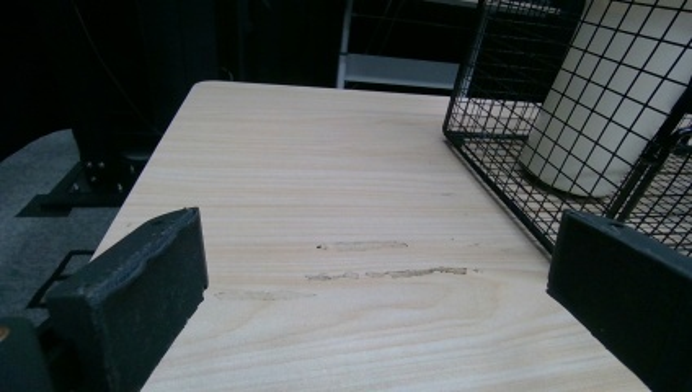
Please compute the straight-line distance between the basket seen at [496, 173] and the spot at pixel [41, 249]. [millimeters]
1292 mm
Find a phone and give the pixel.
Not in frame
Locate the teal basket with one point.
Teal basket not found
